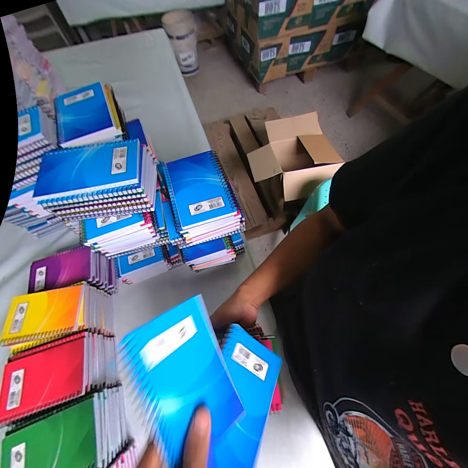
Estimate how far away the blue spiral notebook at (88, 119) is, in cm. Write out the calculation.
Edges: (55, 119), (118, 109)
Real size ≈ 10.2 cm
Size in pixels = √((118 - 55)² + (119 - 109)²) = 64 px
Focal length ≈ 210 px
Depth = focal length · real size / size in pixels = 210 · 10.2 / 64 = 33.5 cm
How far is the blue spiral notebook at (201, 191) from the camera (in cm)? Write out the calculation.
Edges: (189, 156), (210, 221)
Real size ≈ 10.5 cm
Size in pixels = √((210 - 189)² + (221 - 156)²) = 68 px
Depth = focal length · real size / size in pixels = 210 · 10.5 / 68 = 32.4 cm
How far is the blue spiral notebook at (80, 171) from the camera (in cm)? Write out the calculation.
Edges: (37, 179), (140, 159)
Real size ≈ 14.2 cm
Size in pixels = √((140 - 37)² + (179 - 159)²) = 105 px
Depth = focal length · real size / size in pixels = 210 · 14.2 / 105 = 28.4 cm
